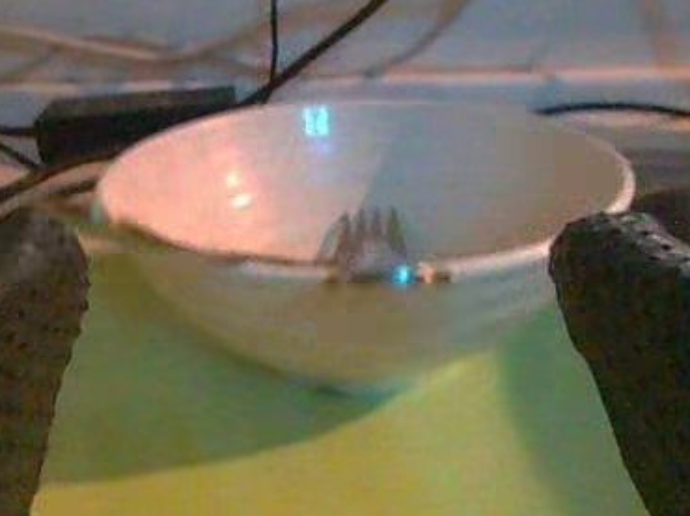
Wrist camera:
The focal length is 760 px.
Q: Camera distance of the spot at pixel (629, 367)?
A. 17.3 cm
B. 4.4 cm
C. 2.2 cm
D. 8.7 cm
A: D
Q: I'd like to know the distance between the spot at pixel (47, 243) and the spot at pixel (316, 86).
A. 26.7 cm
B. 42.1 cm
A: B
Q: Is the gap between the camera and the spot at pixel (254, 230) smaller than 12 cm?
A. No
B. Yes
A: A
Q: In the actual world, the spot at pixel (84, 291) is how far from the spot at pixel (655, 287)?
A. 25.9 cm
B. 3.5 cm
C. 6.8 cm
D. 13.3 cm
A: C
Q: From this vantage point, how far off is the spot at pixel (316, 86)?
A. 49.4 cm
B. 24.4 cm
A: A
